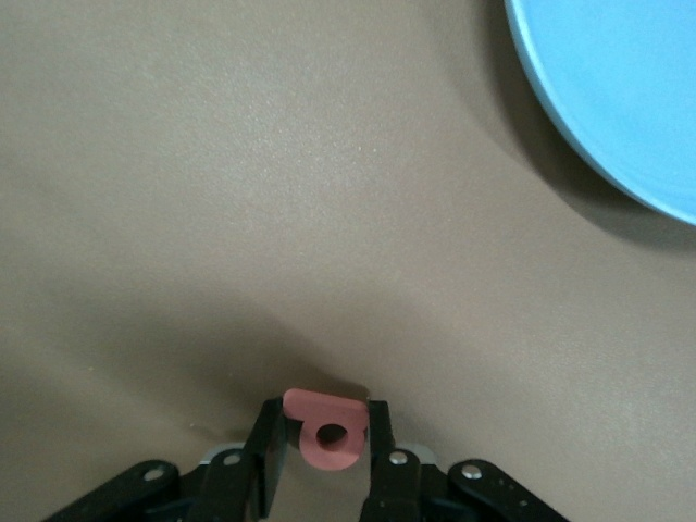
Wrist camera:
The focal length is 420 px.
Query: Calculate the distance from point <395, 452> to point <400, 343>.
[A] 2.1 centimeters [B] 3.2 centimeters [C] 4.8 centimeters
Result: C
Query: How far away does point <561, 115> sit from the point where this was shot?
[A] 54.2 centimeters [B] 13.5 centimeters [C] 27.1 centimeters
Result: B
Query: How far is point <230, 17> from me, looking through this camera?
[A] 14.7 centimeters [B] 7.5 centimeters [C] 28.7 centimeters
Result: A
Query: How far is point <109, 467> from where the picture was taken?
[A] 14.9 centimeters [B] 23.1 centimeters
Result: A
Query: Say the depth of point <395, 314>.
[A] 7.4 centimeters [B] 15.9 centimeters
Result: B
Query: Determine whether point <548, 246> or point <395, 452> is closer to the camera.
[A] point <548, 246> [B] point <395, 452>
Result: B
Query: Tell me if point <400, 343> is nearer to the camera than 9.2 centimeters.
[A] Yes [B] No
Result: B
